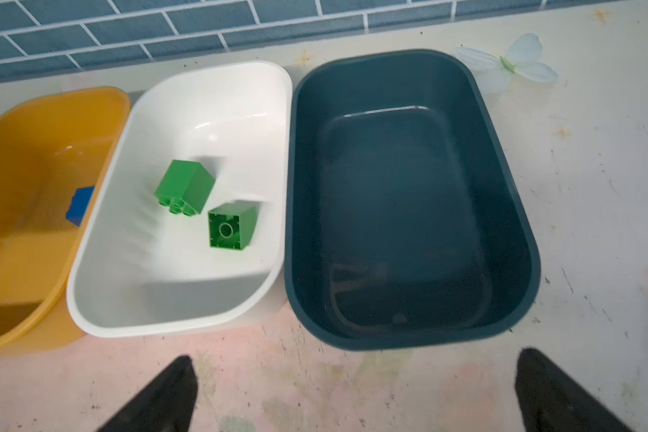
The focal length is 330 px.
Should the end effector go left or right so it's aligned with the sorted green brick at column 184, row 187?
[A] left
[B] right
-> [A]
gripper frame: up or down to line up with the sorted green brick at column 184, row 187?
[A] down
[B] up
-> [A]
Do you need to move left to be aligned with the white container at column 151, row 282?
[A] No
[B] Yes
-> [B]
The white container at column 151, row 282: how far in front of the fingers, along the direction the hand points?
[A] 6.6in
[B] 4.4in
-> [A]
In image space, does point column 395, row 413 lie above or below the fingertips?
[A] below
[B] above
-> [A]
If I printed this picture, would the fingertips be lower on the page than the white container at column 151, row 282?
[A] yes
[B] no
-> [A]
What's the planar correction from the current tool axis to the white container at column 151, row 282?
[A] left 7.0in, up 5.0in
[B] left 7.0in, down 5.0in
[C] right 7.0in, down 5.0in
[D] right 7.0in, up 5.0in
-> [B]
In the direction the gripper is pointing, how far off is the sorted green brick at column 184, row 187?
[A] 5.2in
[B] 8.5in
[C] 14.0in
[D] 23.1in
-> [B]
